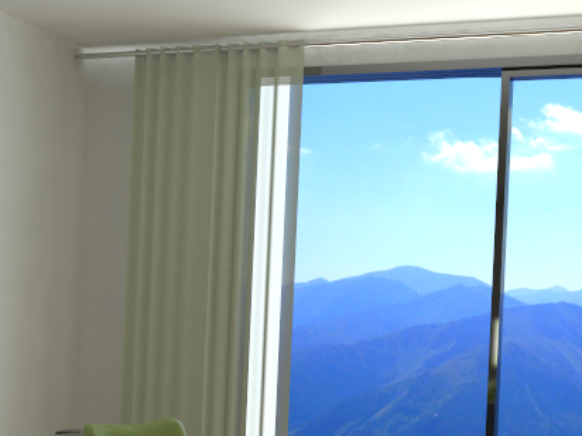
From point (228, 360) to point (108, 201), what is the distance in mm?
1221

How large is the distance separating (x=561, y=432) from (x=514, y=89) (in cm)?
341

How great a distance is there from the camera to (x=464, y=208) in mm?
12696

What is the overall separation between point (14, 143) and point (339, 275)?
640 centimetres

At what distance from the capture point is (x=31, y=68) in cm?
681

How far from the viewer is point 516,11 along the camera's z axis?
627 cm

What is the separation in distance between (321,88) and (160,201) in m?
5.98

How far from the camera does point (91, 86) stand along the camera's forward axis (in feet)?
24.2

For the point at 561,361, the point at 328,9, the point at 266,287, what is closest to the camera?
the point at 328,9

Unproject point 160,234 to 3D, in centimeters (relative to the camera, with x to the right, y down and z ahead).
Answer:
(-73, 9, 698)

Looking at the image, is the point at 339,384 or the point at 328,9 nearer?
the point at 328,9

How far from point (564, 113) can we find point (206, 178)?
21.5 ft

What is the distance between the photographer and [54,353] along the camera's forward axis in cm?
700

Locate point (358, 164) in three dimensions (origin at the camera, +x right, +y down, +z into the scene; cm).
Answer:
(67, -53, 1277)

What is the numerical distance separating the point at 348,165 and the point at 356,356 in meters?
1.92

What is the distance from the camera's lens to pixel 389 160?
12.8m

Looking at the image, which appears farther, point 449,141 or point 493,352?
point 449,141

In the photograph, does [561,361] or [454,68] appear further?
[561,361]

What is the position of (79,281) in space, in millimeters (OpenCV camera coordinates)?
(-1233, 369, 7262)

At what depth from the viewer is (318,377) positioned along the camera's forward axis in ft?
41.1

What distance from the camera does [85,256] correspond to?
7.27 m

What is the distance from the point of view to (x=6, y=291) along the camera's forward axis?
655 centimetres

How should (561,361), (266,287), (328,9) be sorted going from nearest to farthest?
(328,9) → (266,287) → (561,361)
